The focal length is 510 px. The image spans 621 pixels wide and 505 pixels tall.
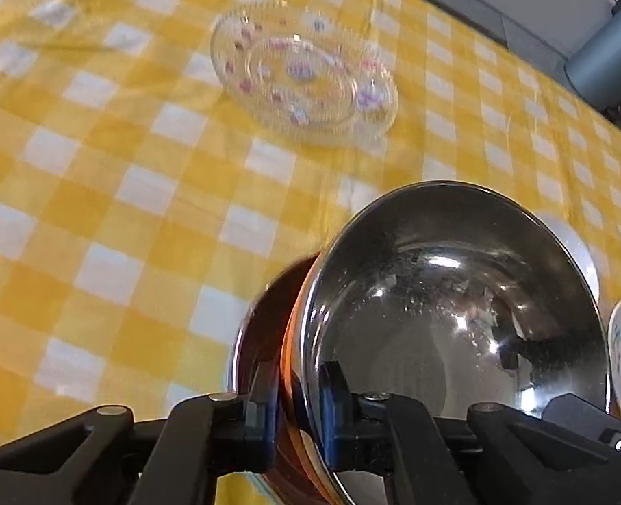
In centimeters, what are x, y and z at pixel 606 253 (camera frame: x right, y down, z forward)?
(27.7, 0.1, 42.2)

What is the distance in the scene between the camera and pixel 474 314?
0.180 meters

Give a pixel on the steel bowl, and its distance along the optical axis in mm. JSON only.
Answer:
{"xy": [454, 316], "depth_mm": 180}

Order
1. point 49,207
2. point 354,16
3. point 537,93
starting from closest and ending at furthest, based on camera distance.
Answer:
point 49,207 → point 354,16 → point 537,93

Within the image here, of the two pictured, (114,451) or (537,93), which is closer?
(114,451)

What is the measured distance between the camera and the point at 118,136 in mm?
273

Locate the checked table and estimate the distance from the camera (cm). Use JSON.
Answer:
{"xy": [29, 207], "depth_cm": 23.2}

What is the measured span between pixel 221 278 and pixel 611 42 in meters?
1.617

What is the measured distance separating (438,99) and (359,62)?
8.2cm

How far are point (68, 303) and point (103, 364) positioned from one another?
0.034m

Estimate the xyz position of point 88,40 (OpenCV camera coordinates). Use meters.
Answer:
(-0.146, -0.140, 0.295)

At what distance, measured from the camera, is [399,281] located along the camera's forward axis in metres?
0.174

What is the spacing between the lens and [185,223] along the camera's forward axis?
265 millimetres

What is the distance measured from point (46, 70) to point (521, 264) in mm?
284

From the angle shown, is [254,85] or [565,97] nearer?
[254,85]

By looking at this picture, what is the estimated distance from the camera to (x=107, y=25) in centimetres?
30.7

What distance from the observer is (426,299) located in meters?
0.178

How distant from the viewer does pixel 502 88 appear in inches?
18.62

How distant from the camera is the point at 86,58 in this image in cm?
28.8
